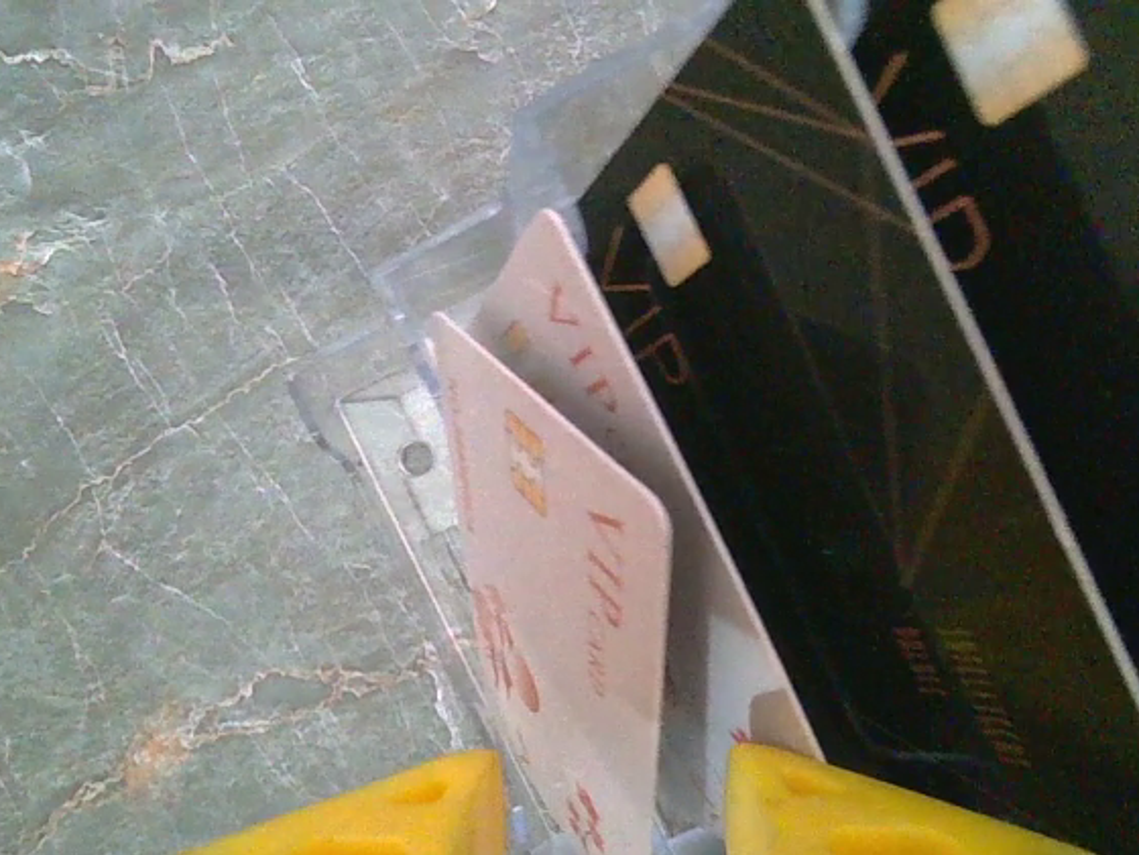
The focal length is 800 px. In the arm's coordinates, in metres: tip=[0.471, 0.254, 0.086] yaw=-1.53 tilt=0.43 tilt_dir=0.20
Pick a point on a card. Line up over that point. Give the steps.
Card: at (566, 538)
Spot straight below the gripper: (613, 766)
Gap right in the image ≈ -0.006 m
Gap up in the image ≈ 0.029 m
Image right, in the arm's axes = (cos(yaw), sin(yaw)) = (cos(-1.53), sin(-1.53)) = (0.041, -0.999)
Image up, in the arm's axes = (-sin(yaw), cos(yaw)) = (0.999, 0.041)
Move = gap right × image right + gap up × image up = -0.006 × (0.041, -0.999) + 0.029 × (0.999, 0.041) = (0.029, 0.007) m
Goal = tip + move = (0.471, 0.254) + (0.029, 0.007) = (0.500, 0.261) m
Distance to move = √(0.029² + 0.007²) = 0.030 m
Lined up already (within 0.02 m)? 0.030 ≥ 0.02, so no
